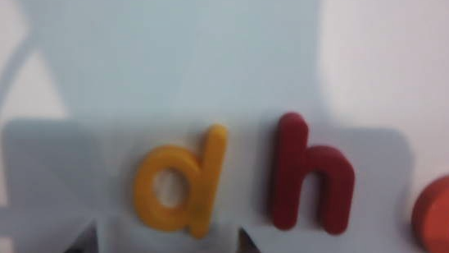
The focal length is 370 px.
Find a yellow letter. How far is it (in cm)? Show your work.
Position in the image: (192, 213)
Edge pixels: (140, 166), (217, 183)
Span in the image = sqrt((217 - 140)^2 + (183 - 166)^2) = 79 px
Real span ≈ 2.2 cm
Depth = focal length * real span / span in the image = 370 * 2.2 / 79 = 10.3 cm
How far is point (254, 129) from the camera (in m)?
0.103
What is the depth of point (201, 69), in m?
0.100
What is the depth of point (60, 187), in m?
0.110
